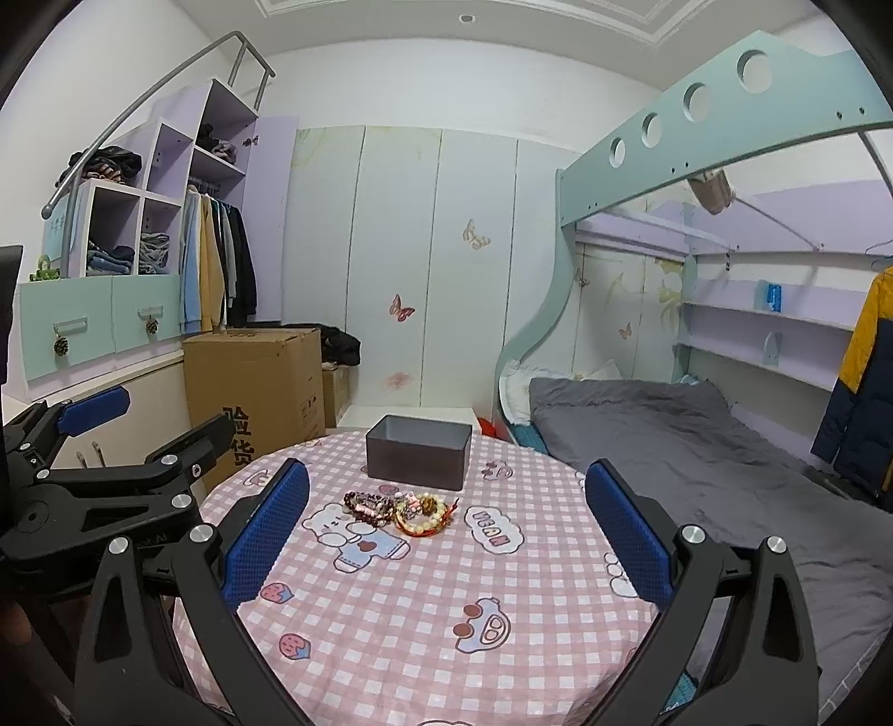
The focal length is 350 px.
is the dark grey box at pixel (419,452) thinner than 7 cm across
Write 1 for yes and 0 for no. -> 0
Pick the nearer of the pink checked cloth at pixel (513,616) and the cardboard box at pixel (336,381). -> pink checked cloth
